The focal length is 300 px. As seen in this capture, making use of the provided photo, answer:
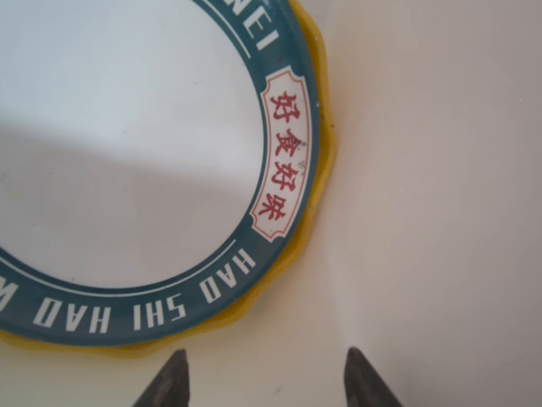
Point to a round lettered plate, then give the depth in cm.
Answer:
(100, 129), 12.6 cm

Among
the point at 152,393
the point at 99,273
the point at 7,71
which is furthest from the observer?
the point at 99,273

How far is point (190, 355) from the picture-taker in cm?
19.3

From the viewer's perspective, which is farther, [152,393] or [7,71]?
[7,71]

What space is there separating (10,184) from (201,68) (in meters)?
0.091

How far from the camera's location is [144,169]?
13.5 centimetres

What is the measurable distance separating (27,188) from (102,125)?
0.129 ft

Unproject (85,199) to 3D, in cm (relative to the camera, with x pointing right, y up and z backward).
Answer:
(-8.3, 0.2, -13.1)

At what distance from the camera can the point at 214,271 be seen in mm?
153

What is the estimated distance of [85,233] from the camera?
0.134 meters

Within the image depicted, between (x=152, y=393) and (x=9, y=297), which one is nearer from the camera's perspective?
(x=152, y=393)

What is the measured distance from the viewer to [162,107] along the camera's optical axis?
13.1cm

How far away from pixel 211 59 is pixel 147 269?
0.098 m

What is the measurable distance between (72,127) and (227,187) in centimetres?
7.0

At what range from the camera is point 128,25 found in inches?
4.74

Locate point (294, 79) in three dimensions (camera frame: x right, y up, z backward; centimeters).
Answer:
(1.1, 5.4, -13.7)

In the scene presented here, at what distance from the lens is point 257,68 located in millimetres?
136

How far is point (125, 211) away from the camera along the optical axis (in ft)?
0.451
